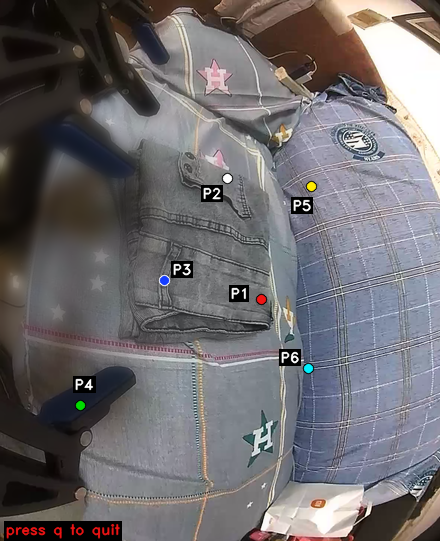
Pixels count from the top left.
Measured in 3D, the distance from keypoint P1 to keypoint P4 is 9 inches.
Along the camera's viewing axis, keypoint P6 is 19 inches out.
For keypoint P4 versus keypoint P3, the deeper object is keypoint P3.
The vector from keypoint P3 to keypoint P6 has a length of 17 inches.
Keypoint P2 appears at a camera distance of 12 inches.
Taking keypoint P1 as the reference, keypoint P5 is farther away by 11 inches.
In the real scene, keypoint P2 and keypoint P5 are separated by 14 inches, point to point.
